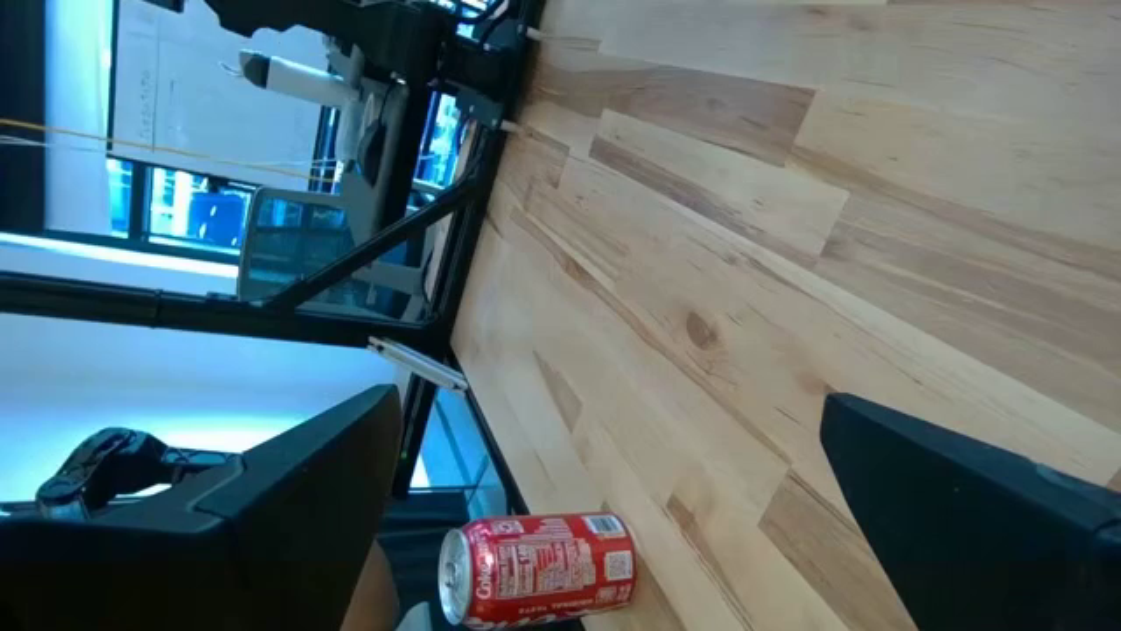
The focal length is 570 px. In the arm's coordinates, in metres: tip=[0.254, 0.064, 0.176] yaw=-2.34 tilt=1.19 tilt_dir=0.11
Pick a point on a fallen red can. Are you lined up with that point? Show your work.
Fallen red can: at (533, 565)
Where the gripper would land if lowered vertically: (1086, 442)
Error right in the image ≈ -0.251 m
Error up in the image ≈ -0.063 m
Image right, in the arm's axes = (cos(yaw), sin(yaw)) = (cos(-2.34), sin(-2.34)) = (-0.696, -0.718)
Image up, in the arm's axes = (-sin(yaw), cos(yaw)) = (0.718, -0.696)
Move = error right · image right + error up · image up = -0.251 · (-0.696, -0.718) + (-0.063) · (0.718, -0.696) = (0.129, 0.224) m
New position = tip + move = (0.254, 0.064) + (0.129, 0.224) = (0.383, 0.288) m
Length of the move = √(0.129² + 0.224²) = 0.258 m
Lined up (within 0.02 m)? 0.258 ≥ 0.02, so no
